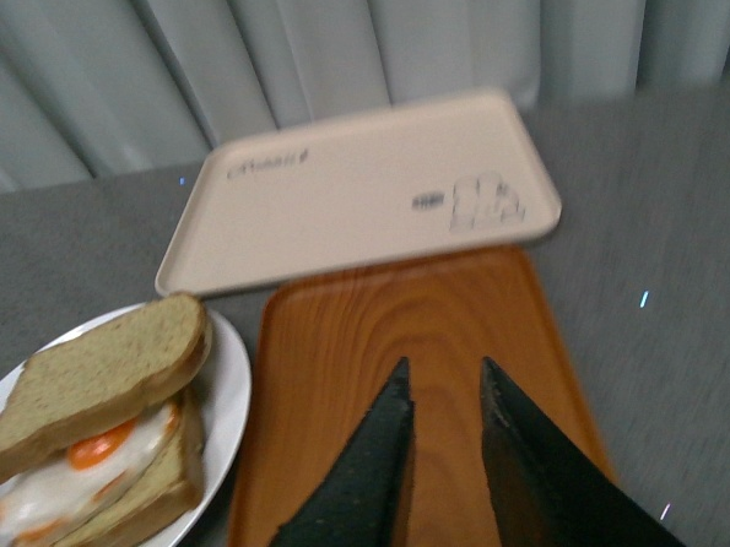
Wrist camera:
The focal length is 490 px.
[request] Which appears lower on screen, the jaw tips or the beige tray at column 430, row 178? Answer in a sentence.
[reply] In the camera image, the jaw tips appear lower than the beige tray at column 430, row 178.
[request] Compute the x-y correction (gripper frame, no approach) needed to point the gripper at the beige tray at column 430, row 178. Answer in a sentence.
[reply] The alignment correction needed for the beige tray at column 430, row 178 in the gripper's frame is 1.1 in right and 4.5 in down.
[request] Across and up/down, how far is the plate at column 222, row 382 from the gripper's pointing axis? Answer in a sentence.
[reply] To line the gripper up with the plate at column 222, row 382 in its own frame, it should move 5.1 in left and 7.0 in down.
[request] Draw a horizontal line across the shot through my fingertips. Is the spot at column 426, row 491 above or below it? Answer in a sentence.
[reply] The spot at column 426, row 491 appears below the fingertips in the shot.
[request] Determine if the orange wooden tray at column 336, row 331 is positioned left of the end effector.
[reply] yes
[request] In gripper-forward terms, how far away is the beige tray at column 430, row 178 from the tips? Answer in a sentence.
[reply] Measured along the approach axis, the fingertips are short of the beige tray at column 430, row 178 by 16.0 in.
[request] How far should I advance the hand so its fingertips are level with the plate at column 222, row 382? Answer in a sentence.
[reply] The forward offset of the plate at column 222, row 382 from the gripper's fingertips along the gripper's axis is 6.9 in.
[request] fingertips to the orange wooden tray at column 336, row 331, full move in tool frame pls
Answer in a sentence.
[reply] The TCP reaches the orange wooden tray at column 336, row 331 after a tool-frame translation of 2.1 in left, 6.9 in down and 9.0 in forward.
